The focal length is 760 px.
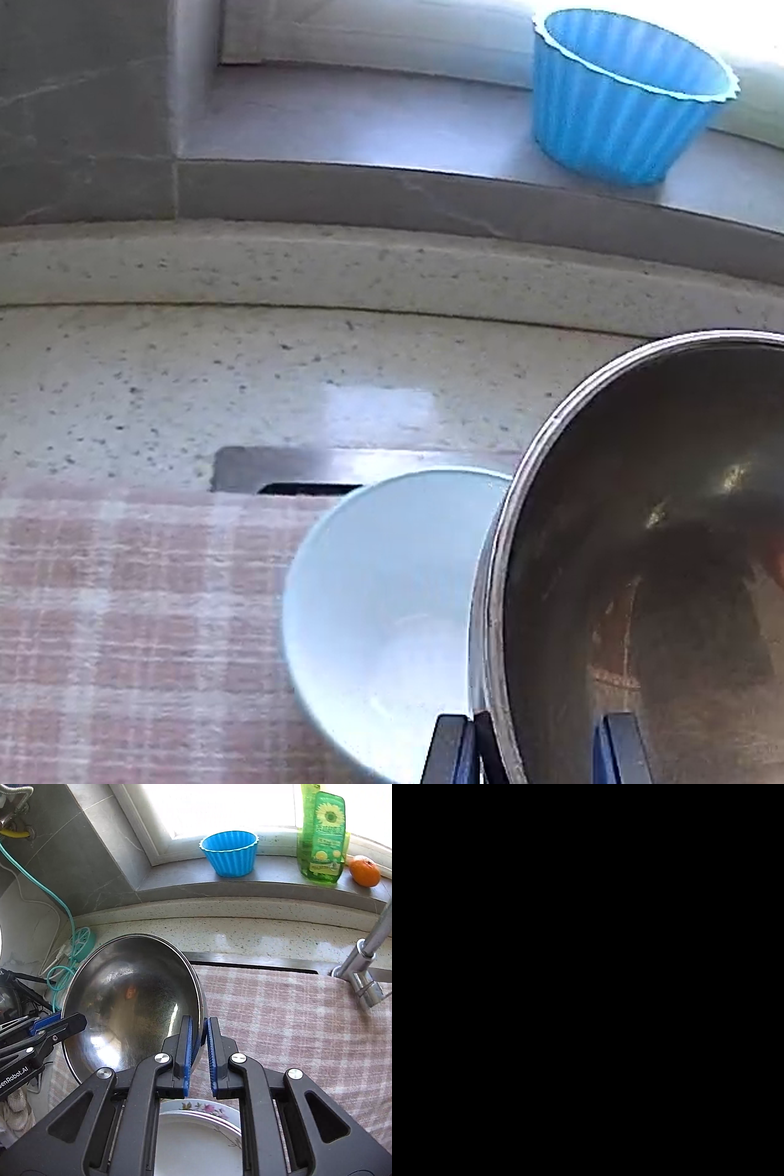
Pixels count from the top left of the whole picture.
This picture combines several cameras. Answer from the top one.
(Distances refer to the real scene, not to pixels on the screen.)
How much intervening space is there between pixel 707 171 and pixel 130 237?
328 millimetres

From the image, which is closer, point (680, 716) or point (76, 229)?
point (680, 716)

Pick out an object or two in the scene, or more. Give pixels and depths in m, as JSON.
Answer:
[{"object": "checked cloth", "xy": [33, 658], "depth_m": 0.249}, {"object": "pale blue bowl", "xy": [391, 621], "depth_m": 0.239}]

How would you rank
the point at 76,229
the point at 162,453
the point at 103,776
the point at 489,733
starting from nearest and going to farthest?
1. the point at 489,733
2. the point at 103,776
3. the point at 162,453
4. the point at 76,229

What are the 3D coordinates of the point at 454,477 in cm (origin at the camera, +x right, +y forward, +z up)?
(2.1, 24.9, -2.8)

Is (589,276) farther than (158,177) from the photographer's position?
Yes

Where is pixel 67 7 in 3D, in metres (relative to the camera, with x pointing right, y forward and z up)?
(-0.152, 0.290, 0.177)

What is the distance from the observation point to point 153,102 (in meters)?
0.33

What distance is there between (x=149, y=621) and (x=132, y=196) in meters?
0.22

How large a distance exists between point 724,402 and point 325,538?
126 mm

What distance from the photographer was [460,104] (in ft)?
1.39

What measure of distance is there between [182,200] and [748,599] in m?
0.33

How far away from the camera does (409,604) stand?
0.796 feet

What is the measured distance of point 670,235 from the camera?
396mm

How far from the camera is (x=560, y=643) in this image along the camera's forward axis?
13.9 cm

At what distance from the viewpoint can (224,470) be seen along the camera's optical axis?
346 millimetres

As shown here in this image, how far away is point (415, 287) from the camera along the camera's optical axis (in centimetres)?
41.0

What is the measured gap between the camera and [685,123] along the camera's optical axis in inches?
13.77
